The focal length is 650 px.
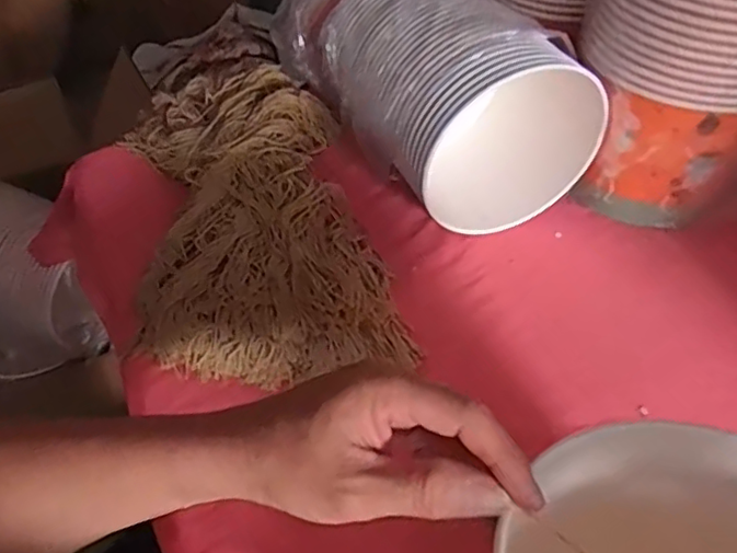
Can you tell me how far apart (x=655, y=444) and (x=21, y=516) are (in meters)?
0.338

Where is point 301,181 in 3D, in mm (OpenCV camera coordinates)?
(-60, -83, 558)

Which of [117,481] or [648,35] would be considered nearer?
[117,481]

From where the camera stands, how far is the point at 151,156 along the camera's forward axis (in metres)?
0.652

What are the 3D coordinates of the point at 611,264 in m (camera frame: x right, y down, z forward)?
(0.204, -0.012, 0.611)

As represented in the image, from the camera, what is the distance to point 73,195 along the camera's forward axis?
69.4cm

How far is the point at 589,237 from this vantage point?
628mm

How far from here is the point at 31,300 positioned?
785 mm

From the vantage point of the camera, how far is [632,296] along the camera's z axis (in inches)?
23.23

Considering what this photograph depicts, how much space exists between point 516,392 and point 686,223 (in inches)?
9.72

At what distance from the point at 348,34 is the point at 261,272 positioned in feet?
0.912

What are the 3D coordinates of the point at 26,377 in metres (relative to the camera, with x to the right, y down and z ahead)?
(-0.471, 0.140, 0.842)

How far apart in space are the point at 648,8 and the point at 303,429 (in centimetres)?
40.1

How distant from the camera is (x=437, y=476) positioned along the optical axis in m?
0.300

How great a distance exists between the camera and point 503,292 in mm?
581

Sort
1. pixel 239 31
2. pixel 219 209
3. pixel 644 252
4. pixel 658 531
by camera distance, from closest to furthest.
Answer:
pixel 658 531
pixel 219 209
pixel 644 252
pixel 239 31

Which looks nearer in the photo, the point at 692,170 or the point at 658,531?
the point at 658,531

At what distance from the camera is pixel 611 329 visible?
0.570 metres

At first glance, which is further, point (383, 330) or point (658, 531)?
point (383, 330)

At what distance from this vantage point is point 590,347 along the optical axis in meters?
0.559

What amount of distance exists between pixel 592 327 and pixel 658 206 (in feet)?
0.459

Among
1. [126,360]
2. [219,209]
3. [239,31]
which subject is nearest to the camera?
[126,360]

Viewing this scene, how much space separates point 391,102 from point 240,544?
366 millimetres
